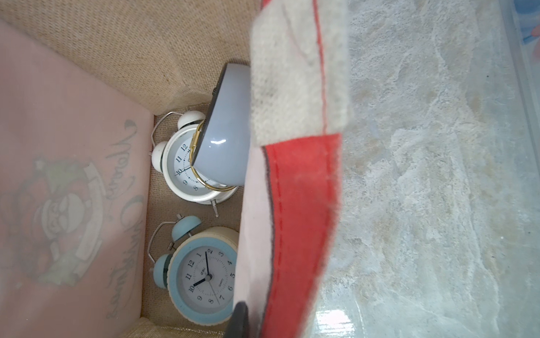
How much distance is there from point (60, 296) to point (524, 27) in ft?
1.861

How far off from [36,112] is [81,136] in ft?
0.137

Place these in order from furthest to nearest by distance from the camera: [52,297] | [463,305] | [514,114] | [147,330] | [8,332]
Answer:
[514,114] > [463,305] > [147,330] > [52,297] > [8,332]

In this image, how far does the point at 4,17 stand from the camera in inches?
5.67

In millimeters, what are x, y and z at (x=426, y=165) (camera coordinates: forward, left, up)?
(296, -185, 4)

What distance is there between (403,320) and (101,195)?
0.345 metres

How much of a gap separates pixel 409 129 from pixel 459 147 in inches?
2.32

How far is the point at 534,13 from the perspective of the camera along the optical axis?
0.309 metres

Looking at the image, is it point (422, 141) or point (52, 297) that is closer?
point (52, 297)

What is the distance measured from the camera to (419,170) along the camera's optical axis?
0.295 m

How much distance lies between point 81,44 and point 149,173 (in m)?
0.156

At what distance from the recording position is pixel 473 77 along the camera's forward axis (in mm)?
304

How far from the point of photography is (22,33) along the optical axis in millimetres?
157

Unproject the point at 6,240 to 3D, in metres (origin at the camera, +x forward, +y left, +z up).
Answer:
(0.152, 0.169, -0.043)

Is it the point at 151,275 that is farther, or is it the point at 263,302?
the point at 151,275

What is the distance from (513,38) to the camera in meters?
0.322

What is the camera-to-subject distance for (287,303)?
75 mm

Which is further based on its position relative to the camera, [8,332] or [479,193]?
[479,193]

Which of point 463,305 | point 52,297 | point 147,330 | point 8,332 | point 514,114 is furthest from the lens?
point 514,114

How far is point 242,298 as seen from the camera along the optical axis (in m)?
0.093

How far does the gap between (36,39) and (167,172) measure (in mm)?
136

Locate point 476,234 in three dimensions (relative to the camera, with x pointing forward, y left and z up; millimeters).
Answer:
(283, -235, -69)

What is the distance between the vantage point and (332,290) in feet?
0.939
